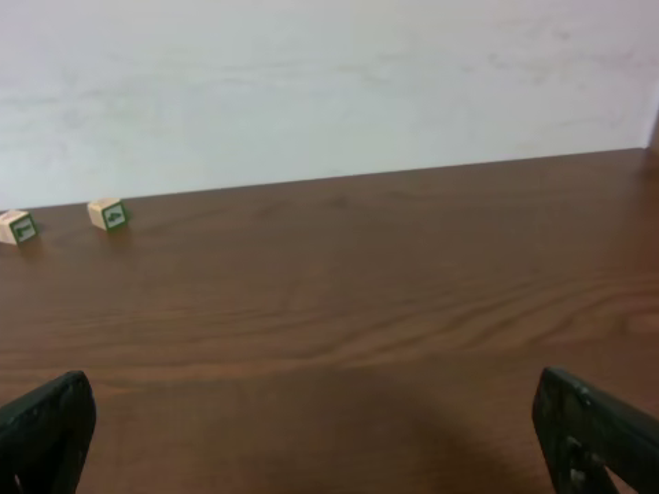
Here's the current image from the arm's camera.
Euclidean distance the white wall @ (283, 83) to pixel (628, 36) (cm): 42.6
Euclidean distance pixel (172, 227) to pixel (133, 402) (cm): 25.4
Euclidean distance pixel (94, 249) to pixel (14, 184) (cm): 19.2
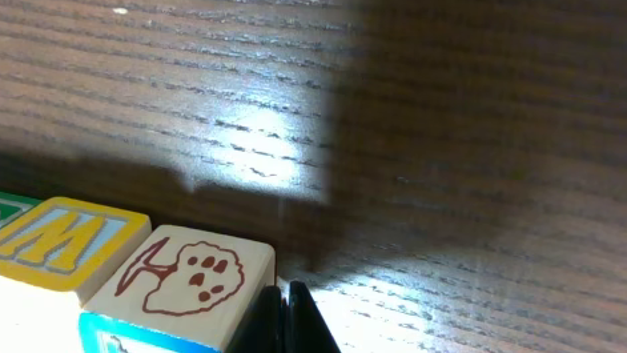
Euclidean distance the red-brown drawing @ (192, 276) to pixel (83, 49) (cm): 5.5
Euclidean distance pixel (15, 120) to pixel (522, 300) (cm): 12.4
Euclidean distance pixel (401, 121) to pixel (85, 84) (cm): 7.0
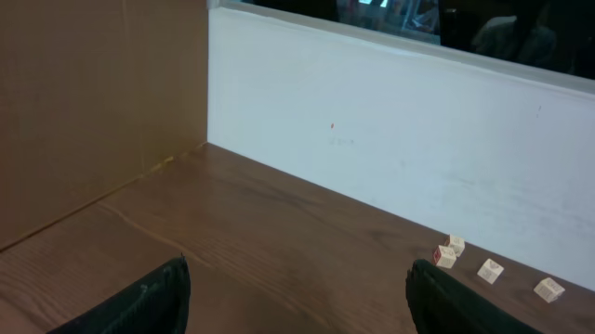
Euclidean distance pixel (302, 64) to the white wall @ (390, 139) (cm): 25.2
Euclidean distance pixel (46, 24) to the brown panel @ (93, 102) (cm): 13.5
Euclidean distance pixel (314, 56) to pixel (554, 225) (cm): 58.7
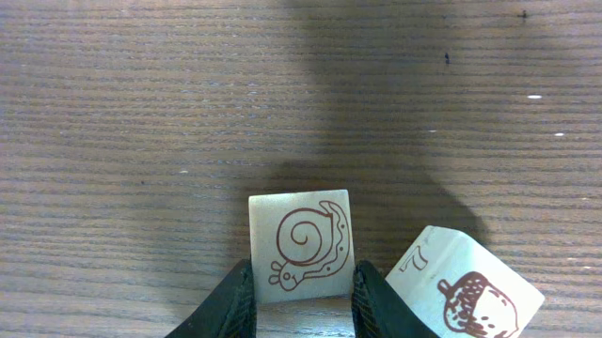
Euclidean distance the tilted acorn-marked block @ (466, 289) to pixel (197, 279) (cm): 9.4
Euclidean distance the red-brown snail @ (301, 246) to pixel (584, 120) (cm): 12.8
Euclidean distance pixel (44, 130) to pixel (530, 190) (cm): 19.9
